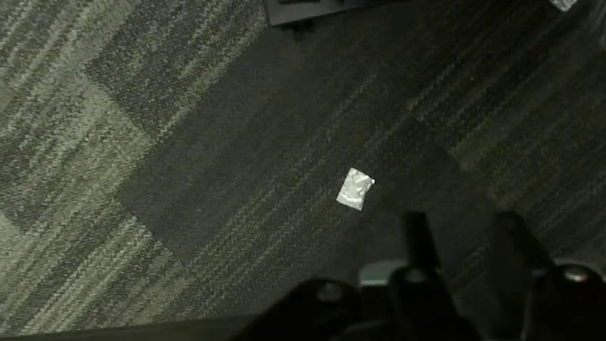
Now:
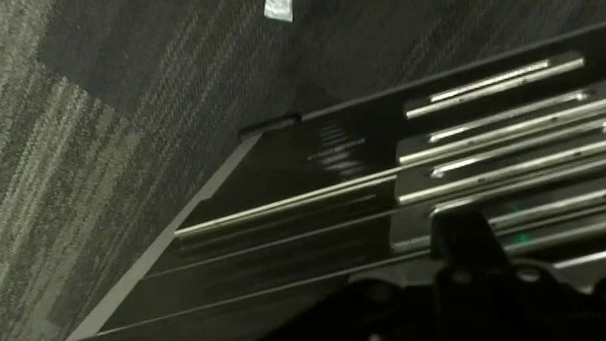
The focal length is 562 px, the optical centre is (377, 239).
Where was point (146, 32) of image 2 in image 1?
[223, 193]
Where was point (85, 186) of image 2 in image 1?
[120, 319]
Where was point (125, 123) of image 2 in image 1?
[178, 268]
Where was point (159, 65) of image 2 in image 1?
[226, 223]
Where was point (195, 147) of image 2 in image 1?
[239, 304]
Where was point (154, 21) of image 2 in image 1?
[233, 185]
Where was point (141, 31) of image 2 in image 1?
[218, 191]
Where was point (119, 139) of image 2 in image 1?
[168, 280]
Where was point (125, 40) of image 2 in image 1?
[201, 196]
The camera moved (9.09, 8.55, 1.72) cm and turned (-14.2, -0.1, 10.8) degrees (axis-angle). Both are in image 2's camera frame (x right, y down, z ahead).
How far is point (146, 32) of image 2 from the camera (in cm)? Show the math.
In image 1: (223, 193)
Lens distortion: small
Corrected for the turn = (223, 193) rotated by (14.2, 0.1, -10.8) degrees = (197, 80)
Parallax in x = 197 - 146 = 51 px
Pixels from centre = 197 - 377 = -180 px
Depth = (focal length · move right - pixels from centre · move ahead) / parallax = (562 · 9.09 - (-180) · 1.72) / 51 = (5108.58 - (-309.6)) / 51 = 5418.18 / 51 = 106.2 cm
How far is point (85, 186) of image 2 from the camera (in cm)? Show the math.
In image 1: (120, 319)
Lens distortion: small
Corrected for the turn = (120, 319) rotated by (14.2, 0.1, -10.8) degrees = (131, 226)
Parallax in x = 131 - 85 = 46 px
Pixels from centre = 131 - 377 = -246 px
Depth = (focal length · move right - pixels from centre · move ahead) / parallax = (562 · 9.09 - (-246) · 1.72) / 46 = (5108.58 - (-423.12)) / 46 = 5531.7 / 46 = 120.3 cm
